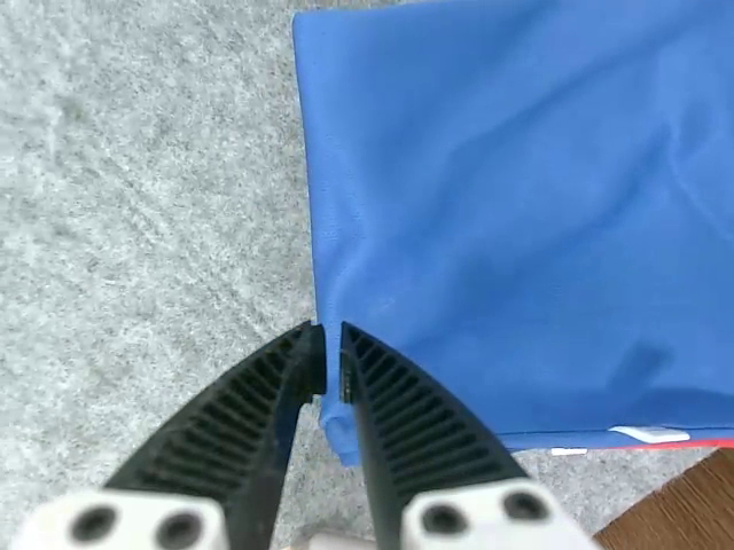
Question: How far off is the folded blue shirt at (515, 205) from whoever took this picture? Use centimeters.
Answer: 16.9 centimeters, roughly.

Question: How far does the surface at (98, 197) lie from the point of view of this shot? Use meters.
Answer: Roughly 0.203 meters from the viewpoint.

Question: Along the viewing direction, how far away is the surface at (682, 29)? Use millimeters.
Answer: Roughly 151 millimeters.

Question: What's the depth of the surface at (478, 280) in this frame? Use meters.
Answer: Estimated at 0.175 meters.

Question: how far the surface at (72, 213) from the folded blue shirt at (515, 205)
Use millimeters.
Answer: Best guess: 167 millimeters.

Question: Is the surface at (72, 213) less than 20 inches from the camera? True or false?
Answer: true

